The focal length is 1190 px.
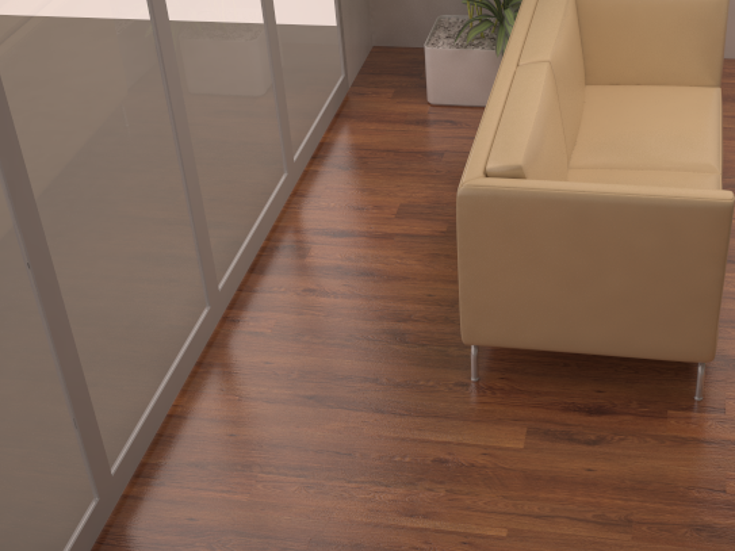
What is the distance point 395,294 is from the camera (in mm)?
4713

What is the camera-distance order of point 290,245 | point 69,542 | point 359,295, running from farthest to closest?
point 290,245, point 359,295, point 69,542

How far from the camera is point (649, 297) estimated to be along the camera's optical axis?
3849mm

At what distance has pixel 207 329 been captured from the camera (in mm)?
4511

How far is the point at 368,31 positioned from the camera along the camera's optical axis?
6624 mm

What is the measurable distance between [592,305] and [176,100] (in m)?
1.56

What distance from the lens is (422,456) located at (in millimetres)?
3927

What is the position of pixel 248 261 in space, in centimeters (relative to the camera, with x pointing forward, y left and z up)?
(490, 48, 5)

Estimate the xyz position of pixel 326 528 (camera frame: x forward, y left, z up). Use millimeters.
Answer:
(3694, 126, -785)

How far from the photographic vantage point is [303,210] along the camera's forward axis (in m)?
5.31

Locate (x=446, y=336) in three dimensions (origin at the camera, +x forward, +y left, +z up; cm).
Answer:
(446, -29, -23)

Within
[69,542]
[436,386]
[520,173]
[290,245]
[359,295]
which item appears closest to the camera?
[69,542]

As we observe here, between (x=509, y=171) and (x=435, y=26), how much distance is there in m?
2.52

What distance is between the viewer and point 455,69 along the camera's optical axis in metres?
5.93

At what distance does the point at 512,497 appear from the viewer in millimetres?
3737

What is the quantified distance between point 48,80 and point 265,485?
1442mm

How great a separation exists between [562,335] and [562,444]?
1.22 ft

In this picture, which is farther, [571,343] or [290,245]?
[290,245]

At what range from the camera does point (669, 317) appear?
12.7ft

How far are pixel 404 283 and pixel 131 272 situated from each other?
50.4 inches

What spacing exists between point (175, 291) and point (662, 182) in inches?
72.6

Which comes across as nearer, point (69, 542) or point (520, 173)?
point (69, 542)

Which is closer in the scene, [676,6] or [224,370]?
[224,370]
